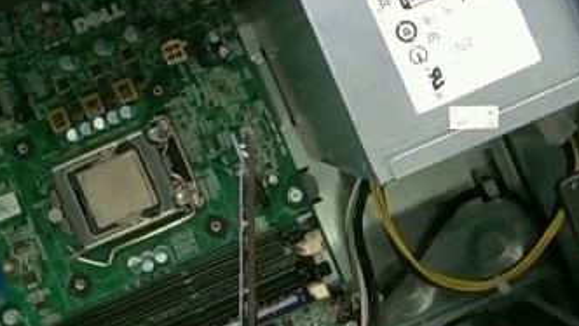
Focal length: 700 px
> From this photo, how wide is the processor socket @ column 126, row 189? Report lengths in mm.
about 47 mm
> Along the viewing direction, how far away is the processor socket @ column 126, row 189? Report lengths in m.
about 0.347 m
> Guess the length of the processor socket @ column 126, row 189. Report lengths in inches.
about 2.7 in
